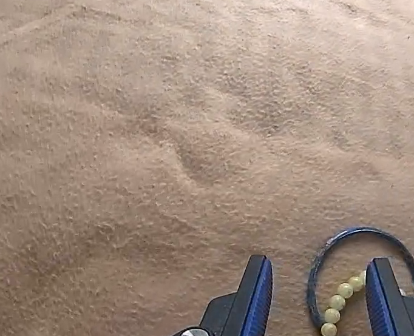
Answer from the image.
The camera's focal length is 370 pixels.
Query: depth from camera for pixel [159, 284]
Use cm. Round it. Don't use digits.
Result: sixteen centimetres
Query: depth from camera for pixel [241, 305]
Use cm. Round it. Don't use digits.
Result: ten centimetres
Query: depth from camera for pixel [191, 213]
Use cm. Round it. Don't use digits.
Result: eighteen centimetres
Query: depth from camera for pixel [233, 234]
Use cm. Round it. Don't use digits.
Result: eighteen centimetres
